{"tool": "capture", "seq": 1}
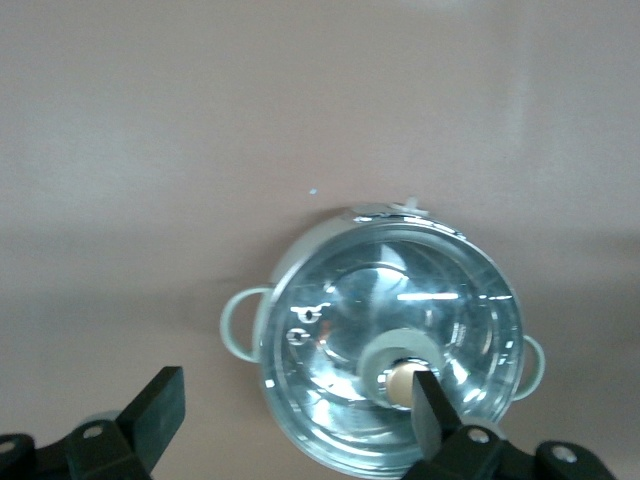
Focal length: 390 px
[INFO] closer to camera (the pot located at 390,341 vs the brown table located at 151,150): The pot
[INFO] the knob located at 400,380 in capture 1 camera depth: 286 mm
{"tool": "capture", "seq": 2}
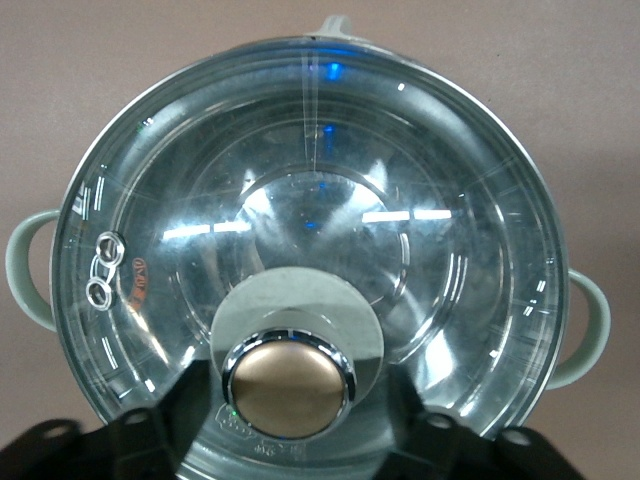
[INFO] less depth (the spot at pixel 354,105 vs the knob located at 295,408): The knob located at 295,408
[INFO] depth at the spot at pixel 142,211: 186 mm
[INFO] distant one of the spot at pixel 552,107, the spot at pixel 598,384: The spot at pixel 598,384
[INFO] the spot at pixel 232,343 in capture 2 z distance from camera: 147 mm
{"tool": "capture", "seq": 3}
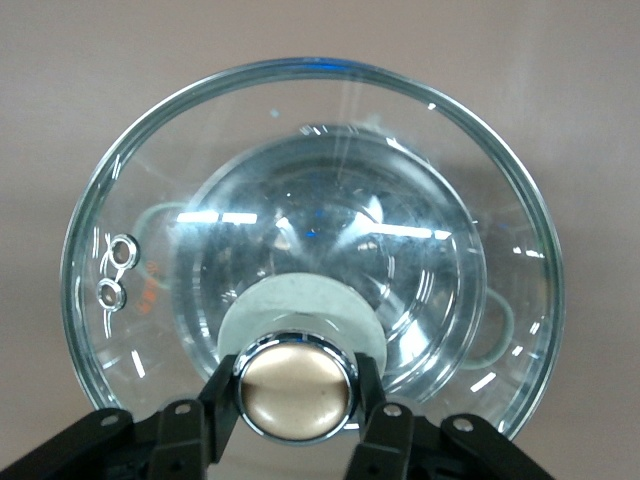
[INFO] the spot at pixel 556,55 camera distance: 384 mm
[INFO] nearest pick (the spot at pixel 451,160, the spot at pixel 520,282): The spot at pixel 520,282
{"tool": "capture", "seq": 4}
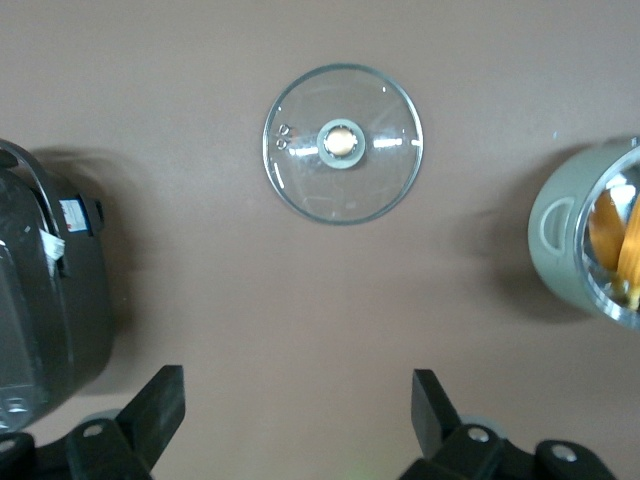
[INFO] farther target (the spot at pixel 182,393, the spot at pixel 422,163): The spot at pixel 422,163
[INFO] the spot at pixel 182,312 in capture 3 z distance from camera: 224 mm
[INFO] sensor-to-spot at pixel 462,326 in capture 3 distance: 226 mm
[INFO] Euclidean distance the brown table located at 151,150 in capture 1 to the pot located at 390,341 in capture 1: 337 mm
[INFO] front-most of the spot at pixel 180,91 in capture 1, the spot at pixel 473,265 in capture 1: The spot at pixel 473,265 in capture 1
